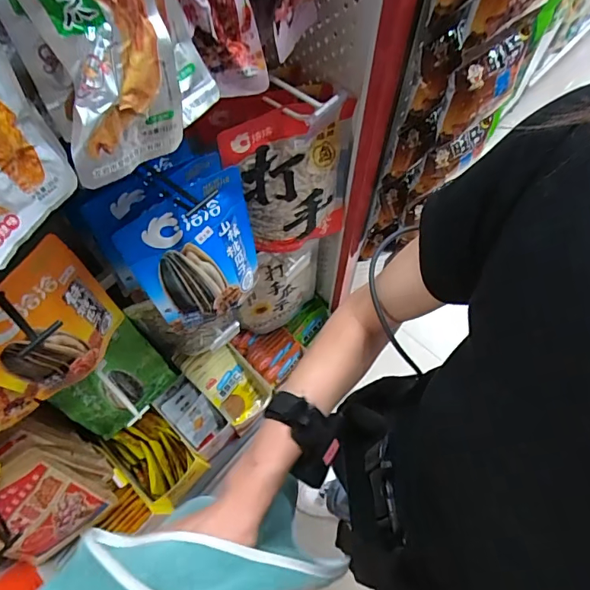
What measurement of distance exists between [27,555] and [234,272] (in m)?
0.65

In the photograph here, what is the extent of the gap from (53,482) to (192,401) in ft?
1.10

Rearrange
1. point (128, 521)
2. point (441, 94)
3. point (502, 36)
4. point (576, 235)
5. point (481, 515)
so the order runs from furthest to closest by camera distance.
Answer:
point (128, 521) > point (441, 94) > point (502, 36) > point (481, 515) > point (576, 235)

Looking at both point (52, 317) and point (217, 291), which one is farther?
point (217, 291)

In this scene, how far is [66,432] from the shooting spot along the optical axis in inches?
33.88

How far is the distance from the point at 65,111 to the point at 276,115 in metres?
0.28

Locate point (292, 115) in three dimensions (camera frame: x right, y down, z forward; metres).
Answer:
(-0.004, -0.226, 0.552)

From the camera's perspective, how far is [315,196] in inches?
25.75

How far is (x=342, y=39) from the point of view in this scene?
1.709ft

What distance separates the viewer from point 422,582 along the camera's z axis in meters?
0.36

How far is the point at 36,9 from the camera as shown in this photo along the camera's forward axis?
24.7 centimetres

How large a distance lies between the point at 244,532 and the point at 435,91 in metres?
0.49

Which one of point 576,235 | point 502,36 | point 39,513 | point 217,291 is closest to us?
point 576,235

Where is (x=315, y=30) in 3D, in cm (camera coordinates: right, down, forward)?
(2.4, -32.4, 53.6)

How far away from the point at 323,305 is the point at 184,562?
809 mm

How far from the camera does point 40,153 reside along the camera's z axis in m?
0.31

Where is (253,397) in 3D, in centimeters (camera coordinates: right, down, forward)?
(-10.5, 25.3, 110.8)

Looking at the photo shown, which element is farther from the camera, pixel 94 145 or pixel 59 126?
pixel 59 126

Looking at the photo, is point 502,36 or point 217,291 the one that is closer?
point 502,36

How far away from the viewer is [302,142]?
0.59 m

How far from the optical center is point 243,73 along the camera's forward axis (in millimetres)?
421

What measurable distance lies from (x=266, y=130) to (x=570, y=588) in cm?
52.8

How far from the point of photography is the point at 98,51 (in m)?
0.27
